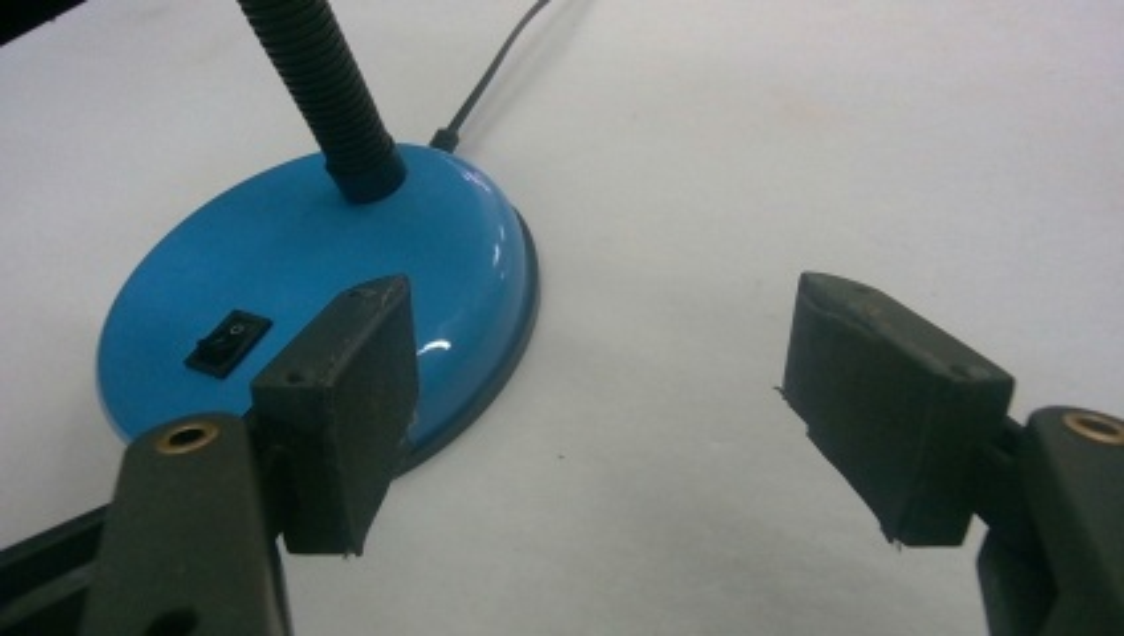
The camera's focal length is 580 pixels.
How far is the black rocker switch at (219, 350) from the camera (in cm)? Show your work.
Real size ≈ 2.1 cm
Opposite edges: (200, 370), (254, 316)
Size in the image = √((254 - 200)² + (370 - 316)²) = 76 px
Distance from the camera = focal length · real size / size in the image = 580 · 2.1 / 76 = 16.0 cm
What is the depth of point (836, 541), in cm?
13.3
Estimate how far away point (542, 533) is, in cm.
14.4
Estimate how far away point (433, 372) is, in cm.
15.6
